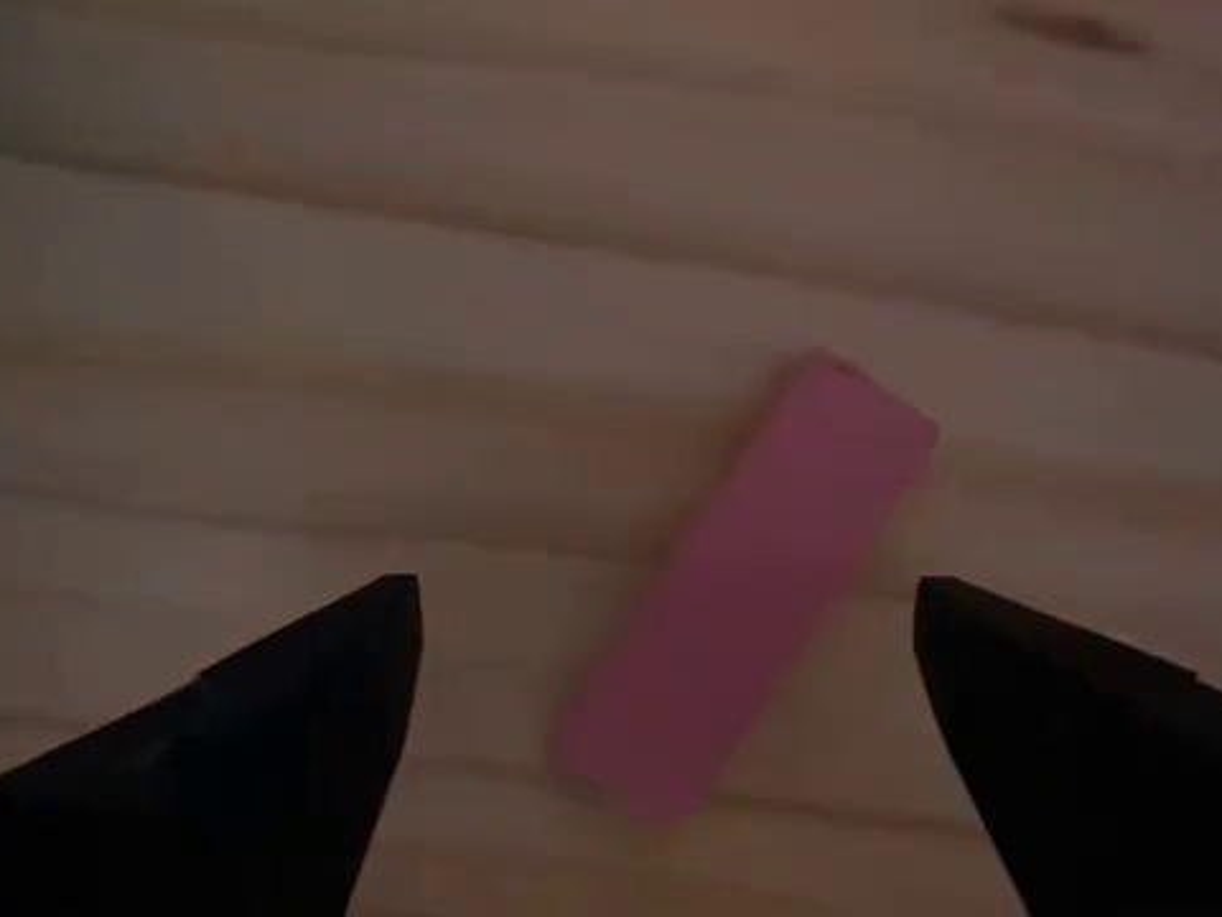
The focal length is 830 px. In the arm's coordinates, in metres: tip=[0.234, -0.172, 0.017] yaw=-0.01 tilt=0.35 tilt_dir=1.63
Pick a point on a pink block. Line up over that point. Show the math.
Pink block: at (754, 620)
Going straight down, the gripper lands at: (663, 572)
Offset right in the image ≈ 0.015 m
Offset up in the image ≈ -0.008 m
Image right, in the arm's axes = (cos(yaw), sin(yaw)) = (cos(-0.01), sin(-0.01)) = (1.000, -0.010)
Image up, in the arm's axes = (-sin(yaw), cos(yaw)) = (0.010, 1.000)
Move = offset right · image right + offset up · image up = 0.015 · (1.000, -0.010) + (-0.008) · (0.010, 1.000) = (0.015, -0.008) m
Target = tip + move = (0.234, -0.172) + (0.015, -0.008) = (0.249, -0.180) m
Distance to move = √(0.015² + (-0.008)²) = 0.017 m
Lined up before the move (within 0.02 m)? 0.017 < 0.02, so yes
